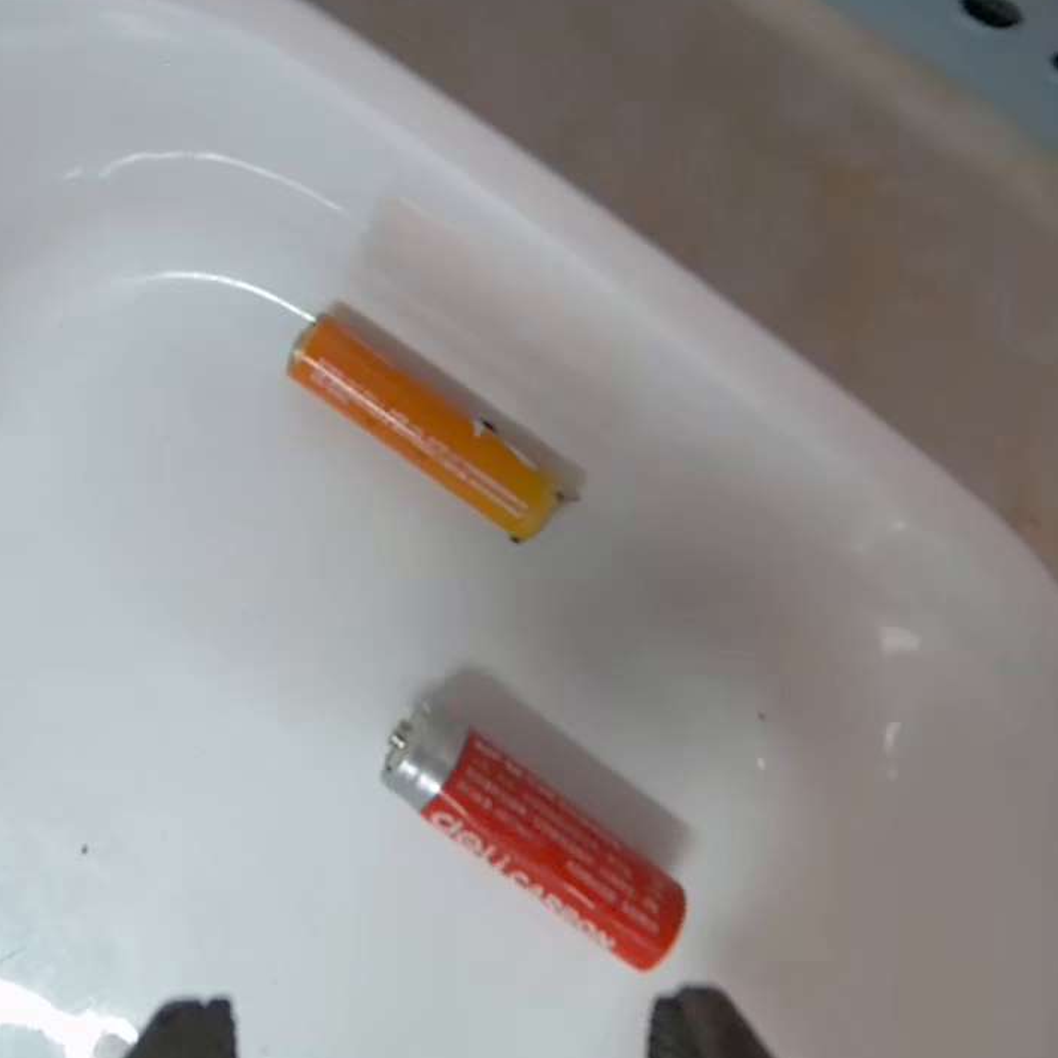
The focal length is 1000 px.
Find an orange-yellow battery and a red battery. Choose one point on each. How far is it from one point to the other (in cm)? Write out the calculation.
Orange-yellow battery: at (346, 373), depth ≈ 14.5 cm
Red battery: at (485, 802), depth ≈ 14.7 cm
Difference in the image plane ≈ 6.2 cm
Depth difference = 14.7 - 14.5 = 0.2 cm
Total distance = sqrt(difference in the image plane^2 + depth difference^2) = sqrt(6.2^2 + 0.2^2) = 6.2 cm
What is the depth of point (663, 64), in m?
0.156
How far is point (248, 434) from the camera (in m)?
0.153
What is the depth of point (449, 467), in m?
0.146
